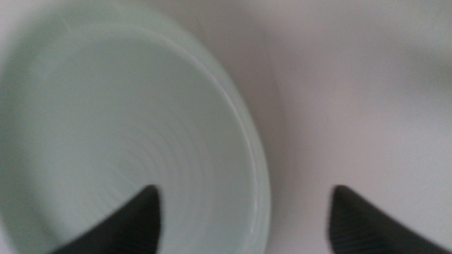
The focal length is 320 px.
**Question:** What is the projected distance from the fingertips to the mint bowl at (119, 141) along the approach direction?
a. 1.9 inches b. 5.1 inches c. 1.2 inches d. 3.1 inches
**Answer:** d

**Question:** Would lining up on the mint bowl at (119, 141) mean heading right?
a. No b. Yes
**Answer:** a

